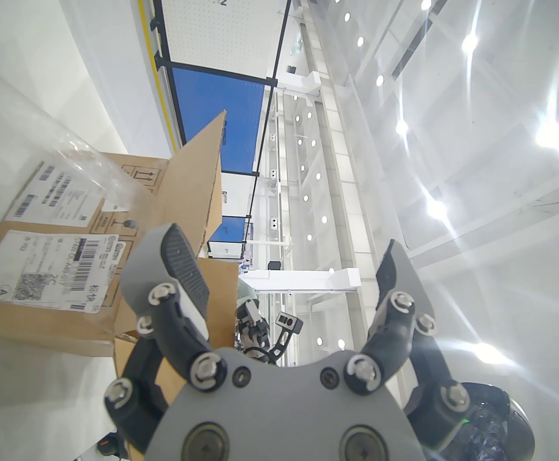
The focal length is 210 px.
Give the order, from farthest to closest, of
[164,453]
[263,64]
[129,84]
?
[263,64]
[129,84]
[164,453]

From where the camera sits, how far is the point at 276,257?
7.39 meters

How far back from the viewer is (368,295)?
543.5cm

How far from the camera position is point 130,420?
57mm

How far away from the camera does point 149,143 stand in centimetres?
197.1

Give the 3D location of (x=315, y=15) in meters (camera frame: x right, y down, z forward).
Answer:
(1.183, -8.678, 7.885)

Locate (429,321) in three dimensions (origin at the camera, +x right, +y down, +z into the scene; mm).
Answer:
(54, 35, 77)

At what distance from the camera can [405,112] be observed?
15.788ft

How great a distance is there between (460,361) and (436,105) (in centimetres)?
496.9

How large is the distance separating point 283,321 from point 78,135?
0.55 metres

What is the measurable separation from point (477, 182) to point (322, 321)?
17.396ft

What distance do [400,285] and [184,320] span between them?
0.09 m

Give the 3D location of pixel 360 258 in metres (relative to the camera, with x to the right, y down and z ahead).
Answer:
(2.012, 0.750, 5.593)

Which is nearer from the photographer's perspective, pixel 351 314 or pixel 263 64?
pixel 263 64

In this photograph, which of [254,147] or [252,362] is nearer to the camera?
[252,362]

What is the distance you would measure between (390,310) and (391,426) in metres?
0.04

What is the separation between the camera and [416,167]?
4594mm

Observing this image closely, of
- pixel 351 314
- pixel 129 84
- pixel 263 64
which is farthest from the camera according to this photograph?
pixel 351 314

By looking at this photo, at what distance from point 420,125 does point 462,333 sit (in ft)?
14.03

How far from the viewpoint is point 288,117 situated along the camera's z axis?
8.63 meters

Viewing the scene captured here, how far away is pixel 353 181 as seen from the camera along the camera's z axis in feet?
20.35

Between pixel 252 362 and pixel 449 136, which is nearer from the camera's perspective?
pixel 252 362

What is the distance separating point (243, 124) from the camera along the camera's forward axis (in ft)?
8.33
